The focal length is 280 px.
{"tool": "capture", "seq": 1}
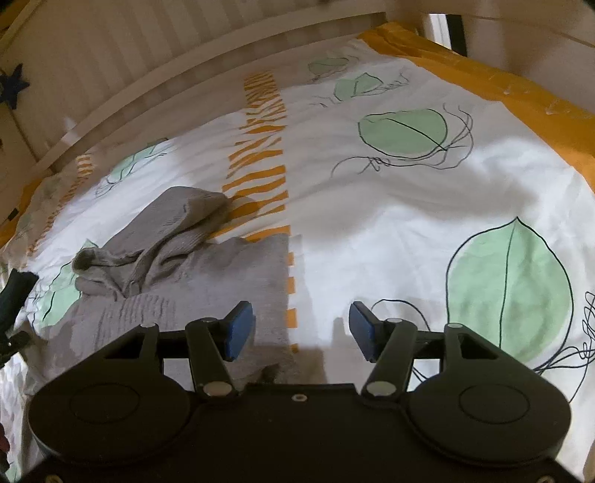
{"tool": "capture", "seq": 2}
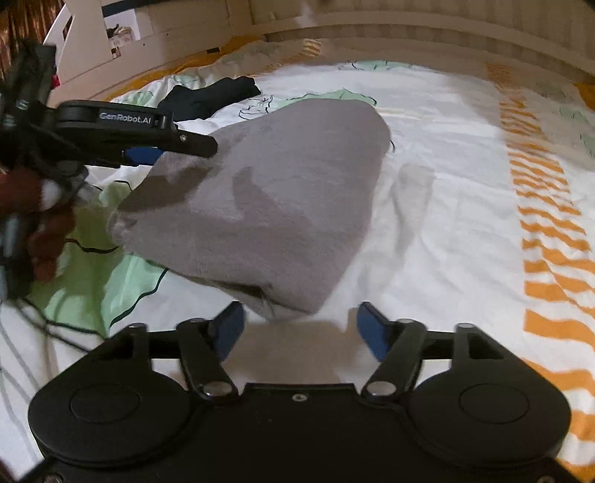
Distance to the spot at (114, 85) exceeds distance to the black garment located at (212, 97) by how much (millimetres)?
About 185 mm.

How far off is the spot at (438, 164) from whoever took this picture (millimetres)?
About 296 mm.

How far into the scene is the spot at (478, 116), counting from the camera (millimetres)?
About 414 mm.

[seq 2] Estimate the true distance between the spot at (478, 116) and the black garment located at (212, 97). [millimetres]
About 603 mm.

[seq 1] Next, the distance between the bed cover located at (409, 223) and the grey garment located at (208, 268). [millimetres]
About 195 mm.

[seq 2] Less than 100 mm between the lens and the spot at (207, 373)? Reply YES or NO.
YES.

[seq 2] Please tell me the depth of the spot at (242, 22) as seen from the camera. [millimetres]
About 1145 mm.

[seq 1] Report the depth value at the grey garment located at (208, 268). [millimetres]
About 268 mm.

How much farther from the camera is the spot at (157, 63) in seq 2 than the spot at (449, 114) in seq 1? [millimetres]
575 mm.

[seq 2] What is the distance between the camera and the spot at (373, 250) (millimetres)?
About 209 mm.

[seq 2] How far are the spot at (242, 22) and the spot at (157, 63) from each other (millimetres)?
About 591 mm.

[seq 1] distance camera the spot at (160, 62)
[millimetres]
About 795 mm.

